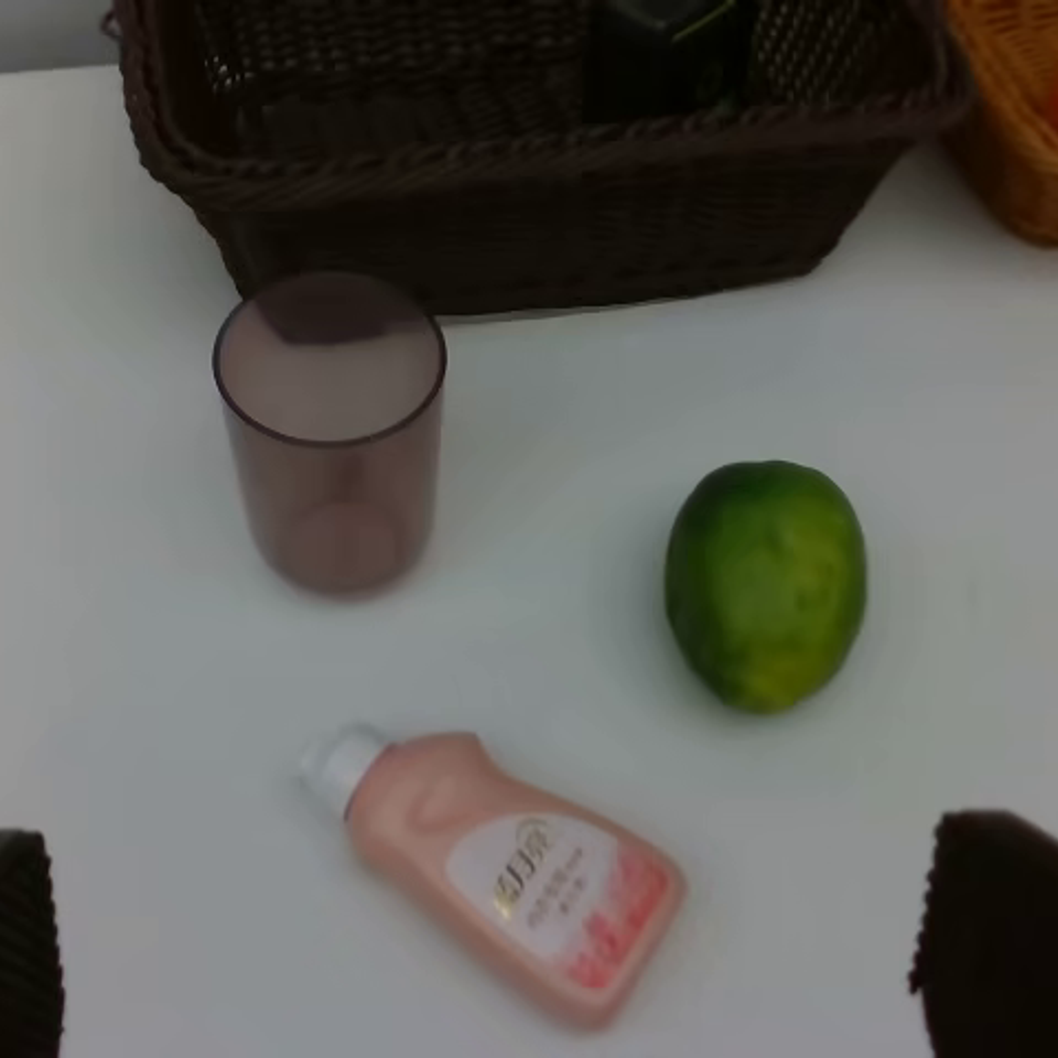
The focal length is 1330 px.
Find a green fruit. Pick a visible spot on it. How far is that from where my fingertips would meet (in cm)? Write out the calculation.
Where the fingertips would meet: pixel (488, 864), depth ≈ 12.4 cm
Green fruit: pixel (765, 583), depth ≈ 40.7 cm
Ahead = object depth − fingertip depth = 40.7 − 12.4 = 28.3 cm
Right of the fingertips ≈ 9.2 cm
Down from the fingertips ≈ -1.7 cm
Distance = √(ahead² + right² + down²) = √(28.3² + 9.2² + (-1.7)²) = 29.8 cm
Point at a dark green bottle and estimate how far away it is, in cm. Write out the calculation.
Location: (666, 49)
Edge pixels: (585, 61), (746, 61)
Size in the image = 746 − 585 = 161 px
Physical size ≈ 6.5 cm
Depth = focal length × physical size / size in the image = 1330 × 6.5 / 161 = 53.7 cm
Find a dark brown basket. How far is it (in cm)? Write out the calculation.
Location: (552, 210)
Edge pixels: (139, 158), (898, 158)
Size in the image = 898 − 139 = 759 px
Physical size ≈ 26.5 cm
Depth = focal length × physical size / size in the image = 1330 × 26.5 / 759 = 46.4 cm
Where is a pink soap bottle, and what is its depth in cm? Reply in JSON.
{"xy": [497, 867], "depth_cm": 37.9}
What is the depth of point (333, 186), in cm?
43.8
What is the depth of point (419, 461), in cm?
41.0
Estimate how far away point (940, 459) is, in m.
0.507
